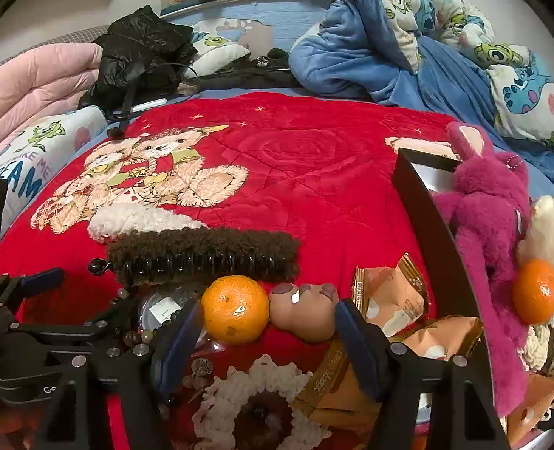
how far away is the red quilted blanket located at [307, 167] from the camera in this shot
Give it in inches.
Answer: About 10.5 inches.
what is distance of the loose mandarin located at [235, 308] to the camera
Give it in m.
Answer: About 0.110 meters.
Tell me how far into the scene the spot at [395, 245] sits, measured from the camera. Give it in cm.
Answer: About 17.2 centimeters.
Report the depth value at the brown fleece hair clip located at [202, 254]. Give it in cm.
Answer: About 12.6 centimeters.
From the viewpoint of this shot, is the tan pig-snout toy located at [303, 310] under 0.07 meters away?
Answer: No.
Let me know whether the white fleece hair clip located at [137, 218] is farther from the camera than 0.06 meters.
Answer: Yes.
